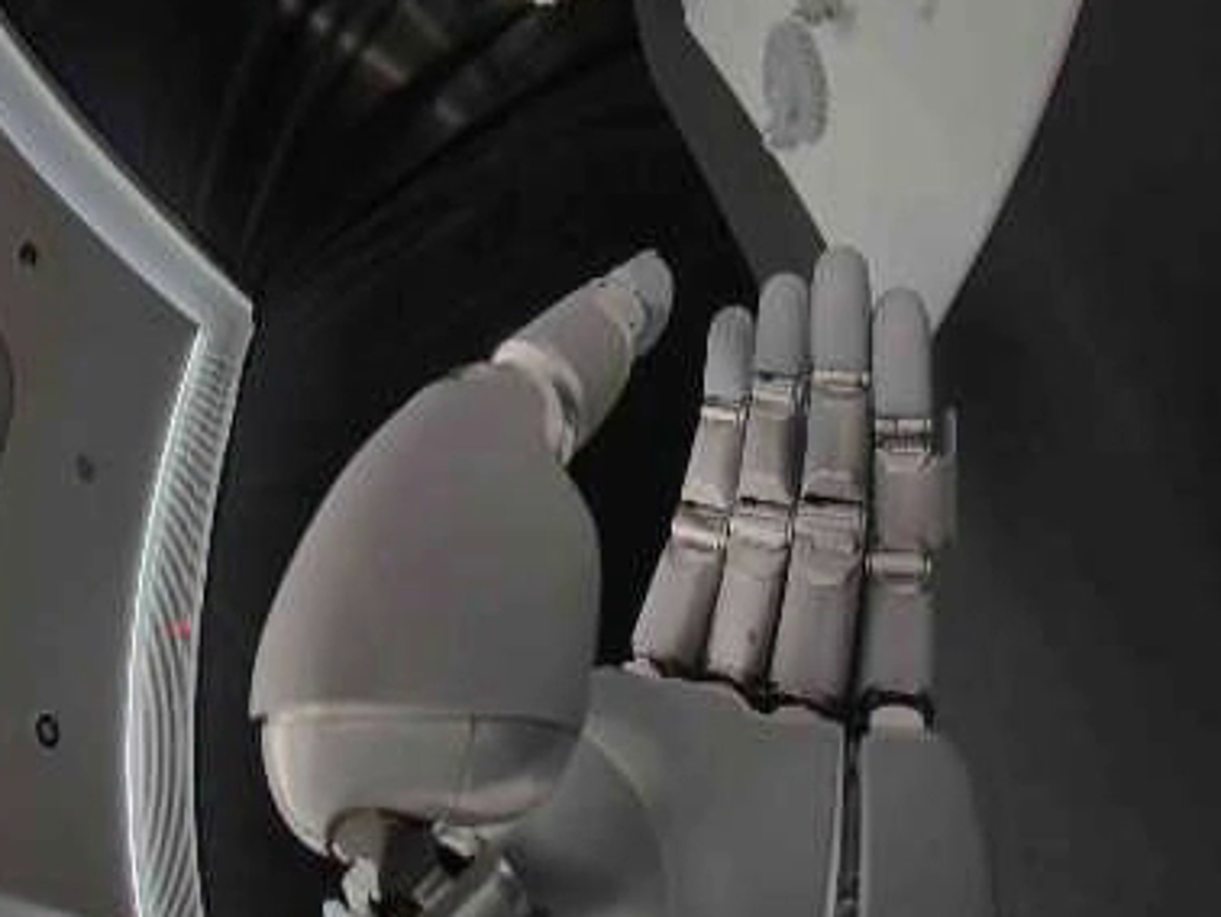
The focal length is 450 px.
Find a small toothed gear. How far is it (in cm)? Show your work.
Position in the image: (796, 82)
Edges: (790, 17), (799, 143)
Apparent size = √((799 − 790)² + (143 − 17)²) = 126 px
Real size ≈ 4.9 cm
Depth = focal length × real size / apparent size = 450 × 4.9 / 126 = 17.5 cm
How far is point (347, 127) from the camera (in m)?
1.177
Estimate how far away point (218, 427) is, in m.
1.213
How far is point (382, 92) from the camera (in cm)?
112.7
